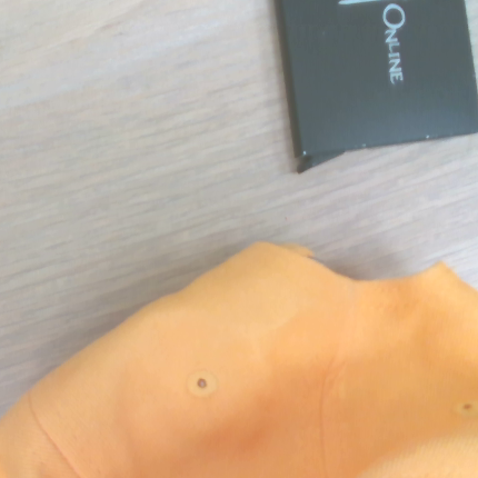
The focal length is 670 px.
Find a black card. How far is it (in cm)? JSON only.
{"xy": [378, 60], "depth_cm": 21.1}
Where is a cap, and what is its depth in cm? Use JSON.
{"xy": [287, 388], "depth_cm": 19.2}
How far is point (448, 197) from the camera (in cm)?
21.8
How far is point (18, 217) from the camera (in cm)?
21.3
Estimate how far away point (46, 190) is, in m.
0.213
